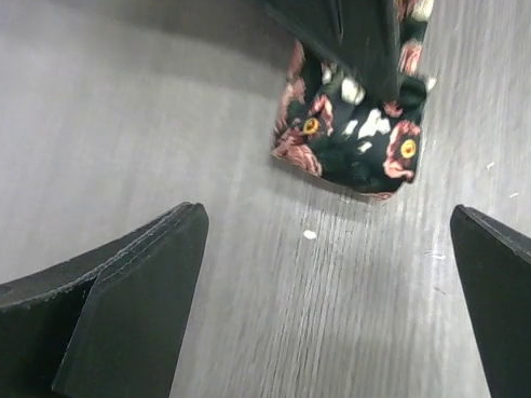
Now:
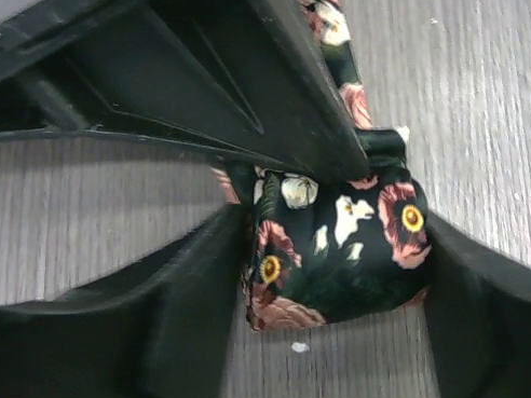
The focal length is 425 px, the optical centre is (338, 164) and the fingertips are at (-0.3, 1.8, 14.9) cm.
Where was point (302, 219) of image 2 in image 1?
[346, 108]
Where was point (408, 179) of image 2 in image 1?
[419, 124]
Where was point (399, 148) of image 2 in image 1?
[423, 92]
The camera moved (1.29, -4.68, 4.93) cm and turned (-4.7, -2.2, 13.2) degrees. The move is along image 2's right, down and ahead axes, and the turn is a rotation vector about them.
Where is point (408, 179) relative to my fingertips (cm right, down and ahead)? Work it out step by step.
In image 1: (419, 124)
Lens distortion: small
Corrected for the turn = (419, 124) rotated by (4.7, 2.2, -13.2) degrees = (421, 69)
Disparity in y = 69 − 179 = -110 px
Pixels from centre = 69 − 164 = -95 px
Depth = (focal length × move down − pixels from centre × move ahead) ÷ disparity = (425 × (-4.68) − (-95) × 4.93) ÷ (-110) = (-1989 − (-468.35)) ÷ (-110) = -1520.65 ÷ (-110) = 13.8 cm
Right of the camera = (x − centre x) × depth ÷ focal length = (408 − 338) × 13.8 ÷ 425 = 2.3 cm
Down from the camera = (y − centre y) × depth ÷ focal length = (179 − 164) × 13.8 ÷ 425 = 0.5 cm
Offset = (right, down, depth) − fingertips = (2.3, 0.5, 13.8) − (-0.3, 1.8, 14.9) = (2.6, -1.3, -1.1) cm
If I closed now, would that point be between the fingertips? maybe
